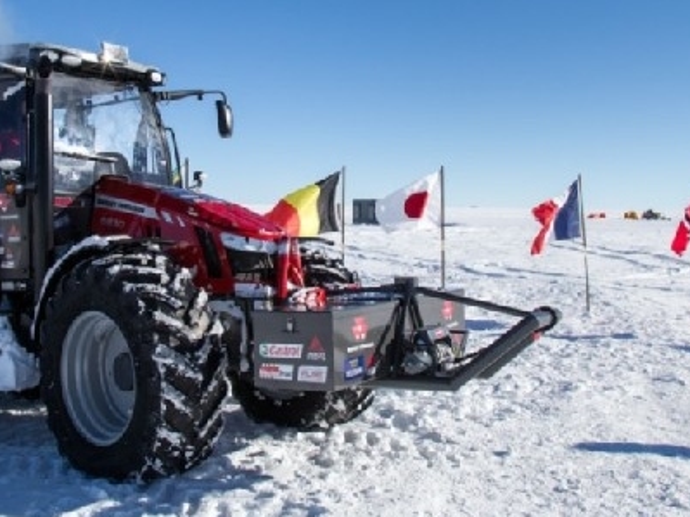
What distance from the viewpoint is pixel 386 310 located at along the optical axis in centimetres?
495

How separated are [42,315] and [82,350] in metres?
0.31

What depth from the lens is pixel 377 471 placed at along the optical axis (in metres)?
5.06

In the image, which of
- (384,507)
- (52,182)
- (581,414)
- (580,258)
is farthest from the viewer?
(580,258)

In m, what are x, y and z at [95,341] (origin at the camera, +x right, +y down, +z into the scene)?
(-1.39, 0.46, 5.13)

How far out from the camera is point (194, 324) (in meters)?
4.55

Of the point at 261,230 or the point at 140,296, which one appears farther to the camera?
the point at 261,230

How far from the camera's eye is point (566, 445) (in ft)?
19.1

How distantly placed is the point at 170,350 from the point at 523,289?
12.9 m

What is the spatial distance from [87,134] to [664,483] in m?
4.03

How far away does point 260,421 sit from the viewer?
622cm

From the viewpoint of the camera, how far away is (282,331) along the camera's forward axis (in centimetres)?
466

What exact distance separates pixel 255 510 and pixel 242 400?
6.26 feet

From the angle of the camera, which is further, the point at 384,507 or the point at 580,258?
the point at 580,258

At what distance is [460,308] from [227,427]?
1713 millimetres

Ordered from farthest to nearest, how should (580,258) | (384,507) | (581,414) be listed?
(580,258) → (581,414) → (384,507)

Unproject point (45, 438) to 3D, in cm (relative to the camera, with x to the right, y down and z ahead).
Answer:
(-188, 113, 578)

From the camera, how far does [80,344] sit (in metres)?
5.10

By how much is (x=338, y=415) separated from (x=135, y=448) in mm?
1763

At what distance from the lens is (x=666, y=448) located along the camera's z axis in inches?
228

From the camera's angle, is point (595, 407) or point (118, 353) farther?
point (595, 407)

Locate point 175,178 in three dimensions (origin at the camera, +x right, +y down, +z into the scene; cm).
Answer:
(-123, -58, 671)

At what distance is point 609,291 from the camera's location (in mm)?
16407
